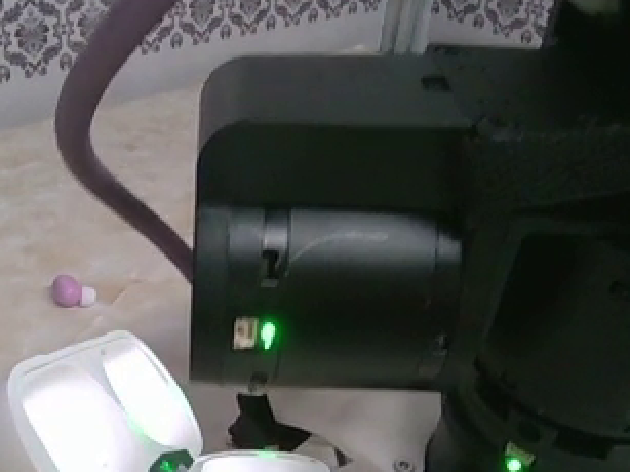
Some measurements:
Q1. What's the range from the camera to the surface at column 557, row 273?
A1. about 17.4 centimetres

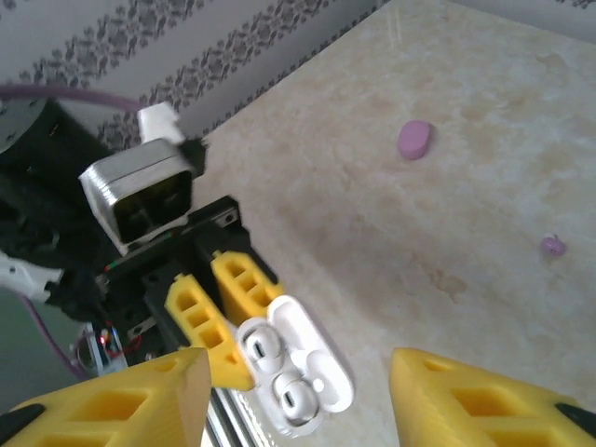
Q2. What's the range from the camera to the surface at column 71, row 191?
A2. about 23.2 centimetres

